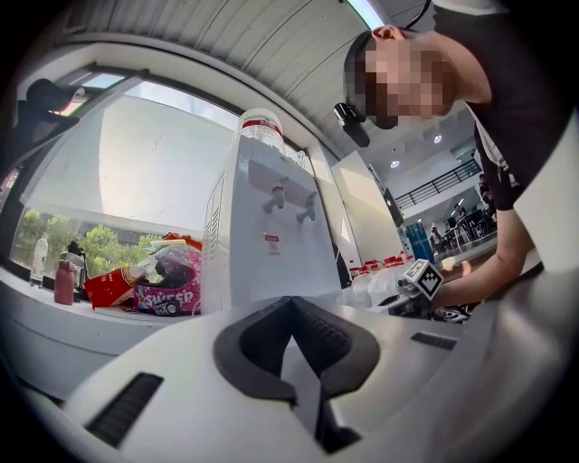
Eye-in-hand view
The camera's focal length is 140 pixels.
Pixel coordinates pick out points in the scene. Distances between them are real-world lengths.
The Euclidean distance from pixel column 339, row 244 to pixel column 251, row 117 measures 133.6 cm.
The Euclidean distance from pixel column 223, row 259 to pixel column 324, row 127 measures 269.8 cm.
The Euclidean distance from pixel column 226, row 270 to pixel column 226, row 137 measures 141.4 cm.
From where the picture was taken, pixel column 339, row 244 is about 142.0 cm away.
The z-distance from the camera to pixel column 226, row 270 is 18.3 cm.
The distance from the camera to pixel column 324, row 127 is 203.1 cm.
